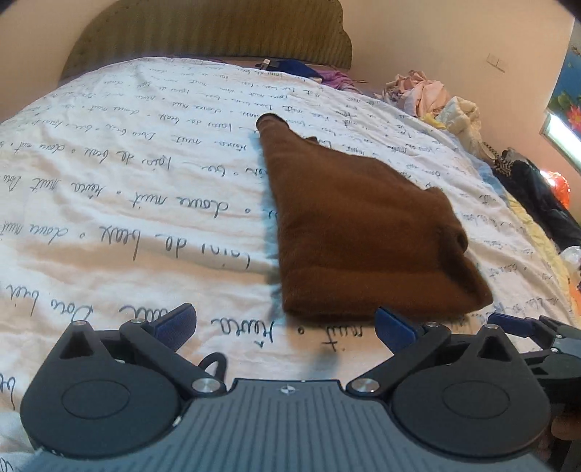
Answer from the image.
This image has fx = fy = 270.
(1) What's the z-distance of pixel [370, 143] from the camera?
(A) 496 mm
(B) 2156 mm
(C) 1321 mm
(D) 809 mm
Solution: A
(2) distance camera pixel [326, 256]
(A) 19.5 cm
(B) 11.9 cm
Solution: A
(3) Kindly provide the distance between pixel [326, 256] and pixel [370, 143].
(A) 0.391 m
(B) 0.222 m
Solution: A
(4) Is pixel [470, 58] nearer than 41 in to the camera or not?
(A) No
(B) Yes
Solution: A
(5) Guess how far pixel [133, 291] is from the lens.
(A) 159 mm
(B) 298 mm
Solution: A
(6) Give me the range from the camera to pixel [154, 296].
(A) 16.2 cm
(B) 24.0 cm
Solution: A
